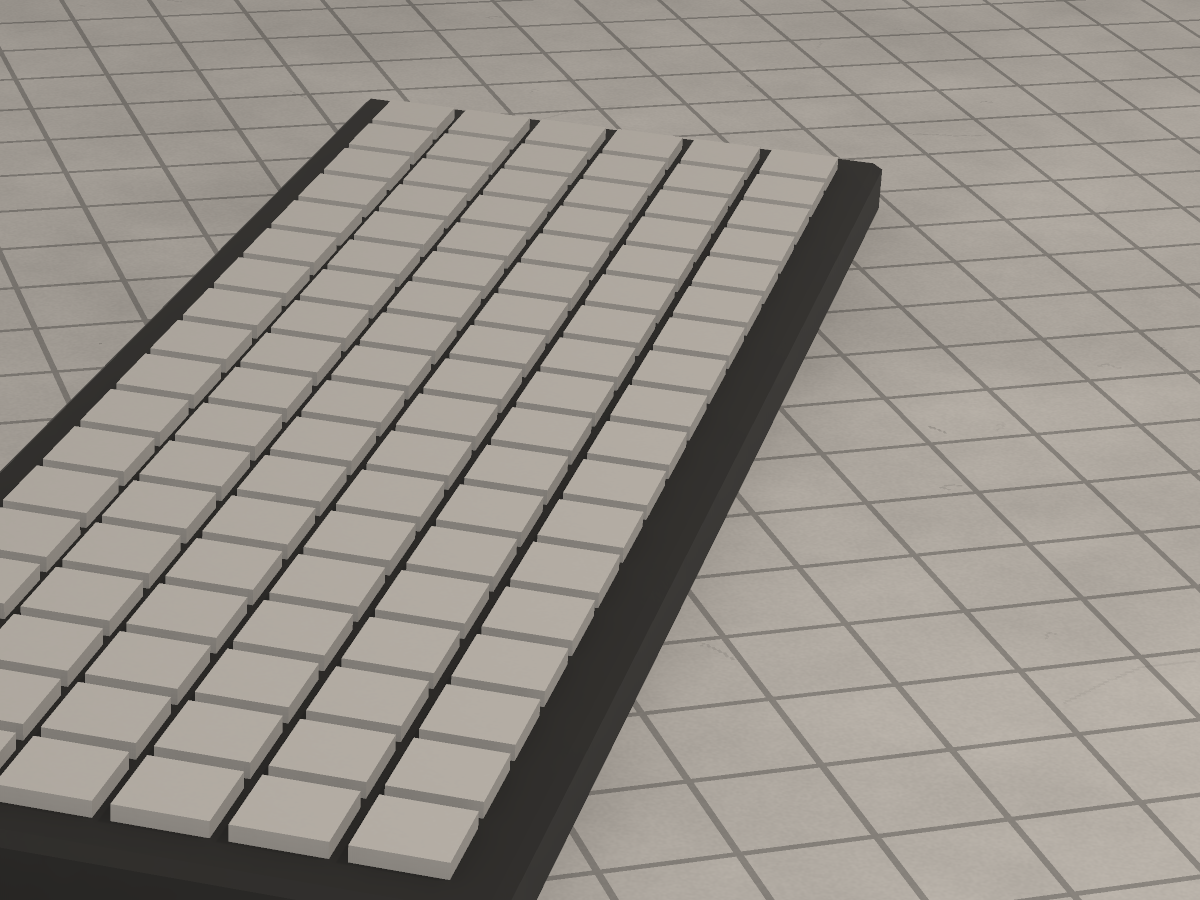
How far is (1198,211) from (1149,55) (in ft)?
0.42

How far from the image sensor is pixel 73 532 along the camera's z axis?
0.61 meters

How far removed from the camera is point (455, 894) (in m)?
0.51

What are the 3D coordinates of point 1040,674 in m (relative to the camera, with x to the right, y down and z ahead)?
(0.079, 0.040, 0.613)

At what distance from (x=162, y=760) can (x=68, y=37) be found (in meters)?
0.42

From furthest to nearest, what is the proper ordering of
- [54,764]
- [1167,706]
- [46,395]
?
[46,395] > [1167,706] > [54,764]

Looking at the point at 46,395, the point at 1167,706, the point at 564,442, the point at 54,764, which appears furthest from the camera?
the point at 46,395

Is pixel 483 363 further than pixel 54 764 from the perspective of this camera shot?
Yes

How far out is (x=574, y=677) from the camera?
0.57 metres

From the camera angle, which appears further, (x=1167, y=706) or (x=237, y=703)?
(x=1167, y=706)

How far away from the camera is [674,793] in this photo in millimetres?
567

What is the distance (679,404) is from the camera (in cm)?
67.3

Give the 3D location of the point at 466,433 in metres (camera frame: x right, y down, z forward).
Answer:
(-0.026, -0.003, 0.655)

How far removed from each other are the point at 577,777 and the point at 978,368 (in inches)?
8.77

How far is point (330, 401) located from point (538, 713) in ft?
0.41

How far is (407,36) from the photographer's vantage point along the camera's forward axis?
93.8 centimetres

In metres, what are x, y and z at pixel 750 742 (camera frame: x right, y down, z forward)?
(0.026, 0.050, 0.585)

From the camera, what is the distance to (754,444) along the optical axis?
2.245 feet

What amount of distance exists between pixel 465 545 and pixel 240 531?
0.04 meters

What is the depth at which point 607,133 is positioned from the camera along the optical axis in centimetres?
82.9

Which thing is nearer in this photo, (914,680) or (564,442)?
(914,680)

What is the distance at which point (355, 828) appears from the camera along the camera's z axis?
20.64 inches

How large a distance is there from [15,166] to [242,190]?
0.185 ft
